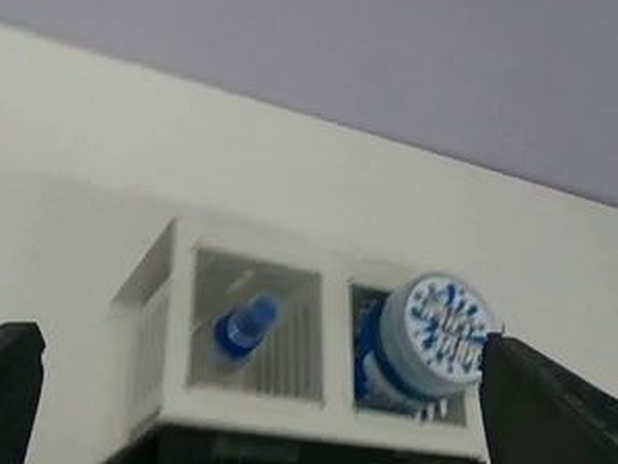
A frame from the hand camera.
Input: please estimate depth for point (62, 15)
I need it in cm. Number only.
Output: 57.1
Input: How far is point (62, 15) away from point (592, 264) in cm? Number only.
Output: 50.9
Input: Compute the depth of point (75, 295) in camera coordinates. I need it in cm. Number only.
Output: 50.8
Input: In this picture, how far from the camera is point (382, 207) in cm? Number only.
Output: 66.4
